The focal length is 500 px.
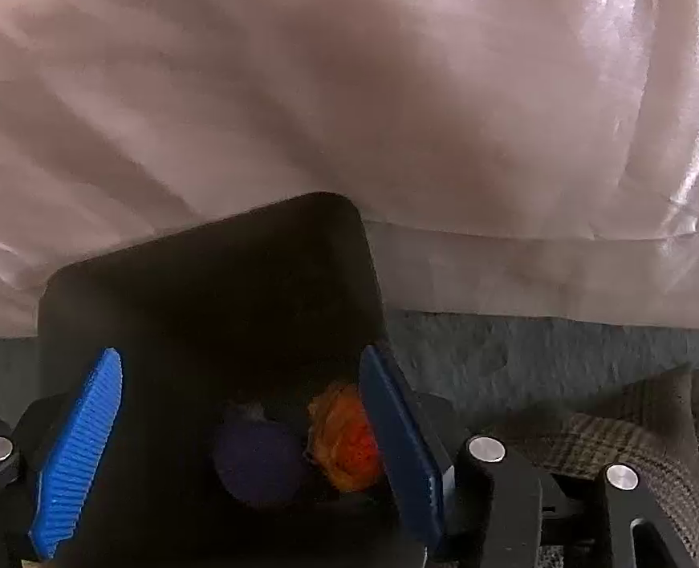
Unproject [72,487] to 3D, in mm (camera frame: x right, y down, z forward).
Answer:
(-48, 39, 74)

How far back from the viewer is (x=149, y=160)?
0.193 m

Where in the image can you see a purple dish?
(256, 464)

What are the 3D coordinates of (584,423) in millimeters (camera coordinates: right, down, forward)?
(165, 96, 302)

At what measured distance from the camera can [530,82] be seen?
14.0 cm

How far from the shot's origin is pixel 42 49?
0.127 metres

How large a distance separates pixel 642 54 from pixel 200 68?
14.6cm

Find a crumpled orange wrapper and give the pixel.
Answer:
[345, 440]

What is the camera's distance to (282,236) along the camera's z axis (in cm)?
24.3

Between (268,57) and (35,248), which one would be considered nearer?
(268,57)

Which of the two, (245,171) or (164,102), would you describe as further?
(245,171)

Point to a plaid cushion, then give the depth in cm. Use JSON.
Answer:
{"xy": [630, 451], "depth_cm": 25.7}

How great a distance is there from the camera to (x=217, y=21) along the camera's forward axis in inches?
4.92

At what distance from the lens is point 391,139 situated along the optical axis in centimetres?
17.5

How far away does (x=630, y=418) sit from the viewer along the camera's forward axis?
31.4 centimetres

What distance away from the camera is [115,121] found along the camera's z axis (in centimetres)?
16.7

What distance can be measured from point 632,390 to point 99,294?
0.390 metres

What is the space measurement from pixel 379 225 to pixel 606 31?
151 mm

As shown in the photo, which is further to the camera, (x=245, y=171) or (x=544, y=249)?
(x=544, y=249)
